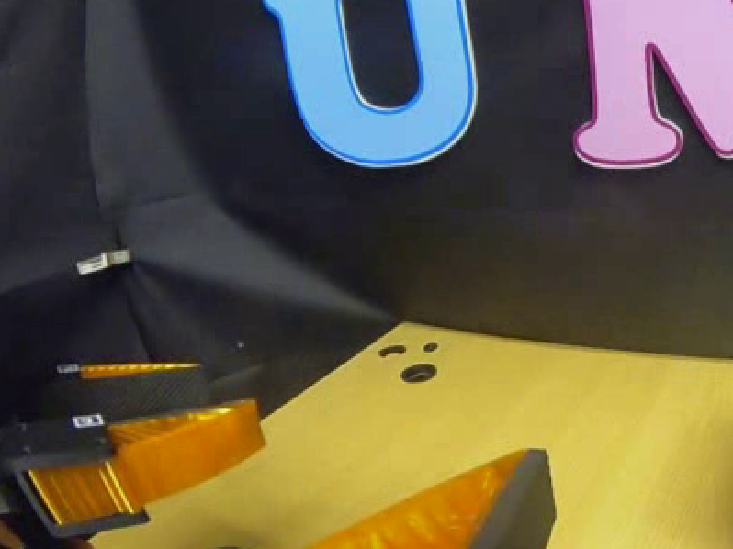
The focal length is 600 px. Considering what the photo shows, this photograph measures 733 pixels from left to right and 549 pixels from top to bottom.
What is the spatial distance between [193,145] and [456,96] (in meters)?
0.543

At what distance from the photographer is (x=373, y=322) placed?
41.35 inches

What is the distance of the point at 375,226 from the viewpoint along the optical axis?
33.29 inches

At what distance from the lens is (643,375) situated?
68.7 cm

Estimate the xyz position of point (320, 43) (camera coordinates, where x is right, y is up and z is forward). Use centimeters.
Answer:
(-8.2, 30.3, 67.8)

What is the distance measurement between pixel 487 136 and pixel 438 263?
0.852ft

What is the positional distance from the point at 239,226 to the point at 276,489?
49.9 cm

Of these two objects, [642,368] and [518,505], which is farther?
[642,368]

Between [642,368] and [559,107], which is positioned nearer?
[559,107]

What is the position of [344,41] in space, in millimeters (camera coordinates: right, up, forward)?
(-50, 299, 658)

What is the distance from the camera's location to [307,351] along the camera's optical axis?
1075mm

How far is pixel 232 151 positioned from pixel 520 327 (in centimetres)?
54.7

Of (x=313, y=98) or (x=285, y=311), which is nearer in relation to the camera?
(x=313, y=98)

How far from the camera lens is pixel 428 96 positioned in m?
0.632

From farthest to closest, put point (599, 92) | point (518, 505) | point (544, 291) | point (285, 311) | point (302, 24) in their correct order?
point (285, 311)
point (544, 291)
point (302, 24)
point (599, 92)
point (518, 505)

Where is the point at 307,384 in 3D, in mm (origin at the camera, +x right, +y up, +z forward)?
(-123, -220, 1066)

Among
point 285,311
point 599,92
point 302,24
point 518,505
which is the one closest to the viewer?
point 518,505

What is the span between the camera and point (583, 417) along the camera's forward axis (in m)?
0.650

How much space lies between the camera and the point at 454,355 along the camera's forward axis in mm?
896

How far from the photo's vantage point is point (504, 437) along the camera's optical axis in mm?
666

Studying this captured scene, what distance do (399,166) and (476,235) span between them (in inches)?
5.58

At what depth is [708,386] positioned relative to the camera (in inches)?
24.24

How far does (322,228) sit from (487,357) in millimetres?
331
